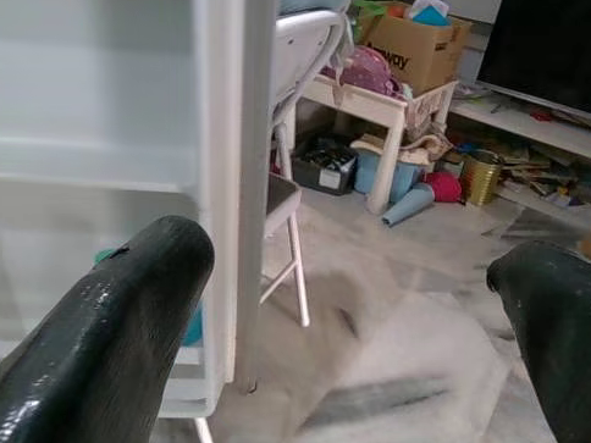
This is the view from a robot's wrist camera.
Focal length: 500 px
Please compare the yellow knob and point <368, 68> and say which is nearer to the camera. Can't see any yellow knob
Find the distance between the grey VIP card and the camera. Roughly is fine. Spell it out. Not in the image
If you stretched a string from point <139, 156> straight to point <243, 143>, how long would it be? Roughly is fine. Spell it out. Eleven centimetres
Roughly how far is point <88, 27> from the white chair at <290, 94> in the actual scene? Roughly is fine. Spell it out. Thirty-eight centimetres
